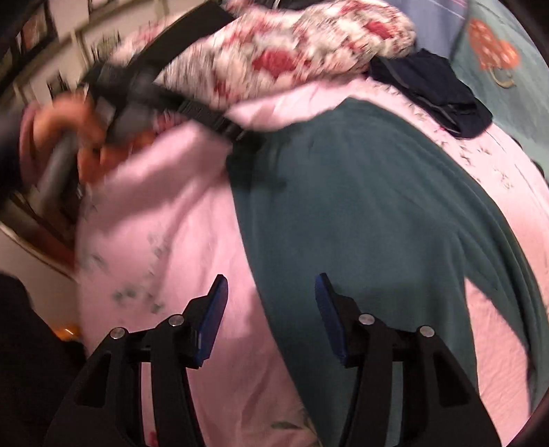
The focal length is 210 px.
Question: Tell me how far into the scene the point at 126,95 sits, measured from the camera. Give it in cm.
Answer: 9.5 cm or so.

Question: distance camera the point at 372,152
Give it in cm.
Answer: Depth: 20.9 cm.

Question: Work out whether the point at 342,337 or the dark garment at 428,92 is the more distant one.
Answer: The dark garment at 428,92 sits farther back.

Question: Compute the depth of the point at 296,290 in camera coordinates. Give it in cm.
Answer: Approximately 14.7 cm.

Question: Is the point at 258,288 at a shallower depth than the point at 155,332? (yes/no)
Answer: No.

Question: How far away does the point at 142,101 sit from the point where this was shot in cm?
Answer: Depth: 10.6 cm.

